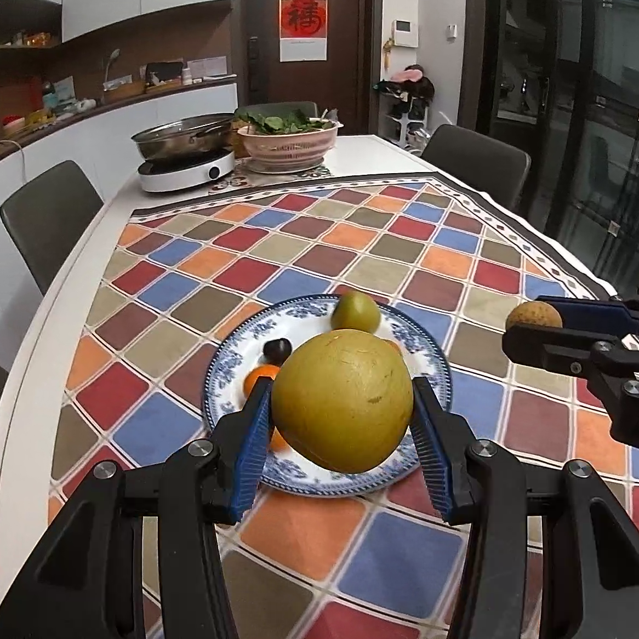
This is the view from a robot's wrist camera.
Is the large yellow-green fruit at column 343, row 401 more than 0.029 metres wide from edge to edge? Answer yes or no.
Yes
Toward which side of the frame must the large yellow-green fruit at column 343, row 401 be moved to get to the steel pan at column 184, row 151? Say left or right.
Left
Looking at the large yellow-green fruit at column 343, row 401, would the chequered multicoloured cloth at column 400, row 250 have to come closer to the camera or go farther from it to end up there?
Closer
